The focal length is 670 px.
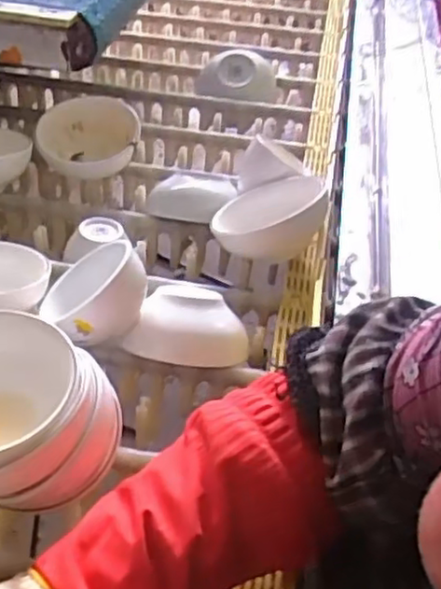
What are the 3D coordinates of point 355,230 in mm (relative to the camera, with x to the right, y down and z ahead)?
(136, -64, 696)

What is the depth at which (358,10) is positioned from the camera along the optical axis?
1177 millimetres

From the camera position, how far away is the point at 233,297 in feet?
2.12

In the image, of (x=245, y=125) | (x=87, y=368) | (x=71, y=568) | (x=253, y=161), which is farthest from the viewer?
(x=245, y=125)

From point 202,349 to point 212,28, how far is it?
77.0 centimetres

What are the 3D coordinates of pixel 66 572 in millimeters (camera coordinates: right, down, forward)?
(-78, 140, 328)

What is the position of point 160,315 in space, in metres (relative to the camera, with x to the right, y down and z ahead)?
(-0.049, 0.018, 0.550)

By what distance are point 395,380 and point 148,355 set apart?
256 mm

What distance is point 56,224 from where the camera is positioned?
29.85 inches

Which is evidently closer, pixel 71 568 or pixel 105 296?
pixel 71 568

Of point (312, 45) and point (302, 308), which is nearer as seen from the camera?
point (302, 308)

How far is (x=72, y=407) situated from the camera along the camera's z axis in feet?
1.30

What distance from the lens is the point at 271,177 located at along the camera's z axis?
27.84 inches

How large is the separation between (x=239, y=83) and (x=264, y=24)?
0.29 metres

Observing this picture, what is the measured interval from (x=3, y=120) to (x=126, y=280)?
47.5cm

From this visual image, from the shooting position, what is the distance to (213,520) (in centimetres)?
34.5

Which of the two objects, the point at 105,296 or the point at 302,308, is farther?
the point at 302,308

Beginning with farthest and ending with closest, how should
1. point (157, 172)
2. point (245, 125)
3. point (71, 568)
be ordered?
point (245, 125) → point (157, 172) → point (71, 568)

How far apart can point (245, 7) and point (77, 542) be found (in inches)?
42.96

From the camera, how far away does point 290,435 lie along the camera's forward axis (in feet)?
1.20

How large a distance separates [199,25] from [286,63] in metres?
0.19

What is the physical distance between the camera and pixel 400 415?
333 millimetres

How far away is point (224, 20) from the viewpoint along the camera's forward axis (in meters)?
1.19
